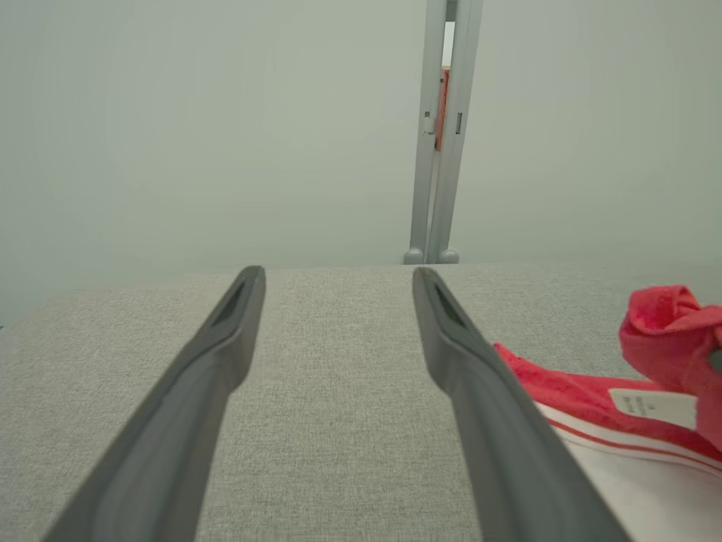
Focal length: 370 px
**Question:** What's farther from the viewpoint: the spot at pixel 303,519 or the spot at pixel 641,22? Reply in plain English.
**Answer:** The spot at pixel 641,22 is deeper.

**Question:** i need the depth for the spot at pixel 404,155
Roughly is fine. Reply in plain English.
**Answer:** The depth is 67 cm.

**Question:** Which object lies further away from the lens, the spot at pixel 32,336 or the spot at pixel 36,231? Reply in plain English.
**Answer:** The spot at pixel 36,231 is the more distant one.

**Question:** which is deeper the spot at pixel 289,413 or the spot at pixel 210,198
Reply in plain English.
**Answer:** The spot at pixel 210,198, it's more distant.

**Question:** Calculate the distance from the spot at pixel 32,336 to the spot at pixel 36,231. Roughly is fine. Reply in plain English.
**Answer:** It comes to 51 cm.

